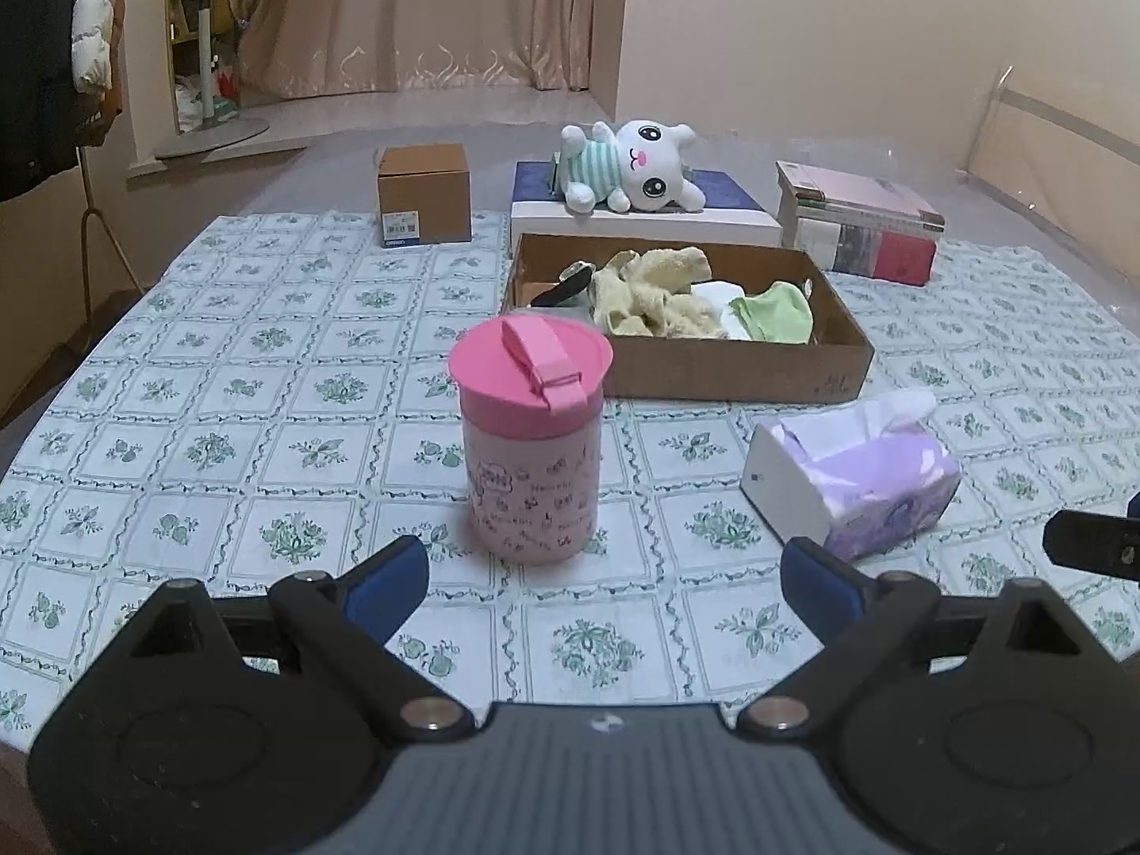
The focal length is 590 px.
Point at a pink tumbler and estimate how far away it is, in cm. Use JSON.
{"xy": [531, 375], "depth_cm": 30.3}
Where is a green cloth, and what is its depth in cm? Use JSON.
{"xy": [777, 313], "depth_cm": 57.1}
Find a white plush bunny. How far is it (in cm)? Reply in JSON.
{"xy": [631, 167], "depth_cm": 69.9}
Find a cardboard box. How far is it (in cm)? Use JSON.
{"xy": [424, 185], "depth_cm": 70.7}
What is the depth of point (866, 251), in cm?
77.1
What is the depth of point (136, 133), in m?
1.22
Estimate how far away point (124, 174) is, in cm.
125.0
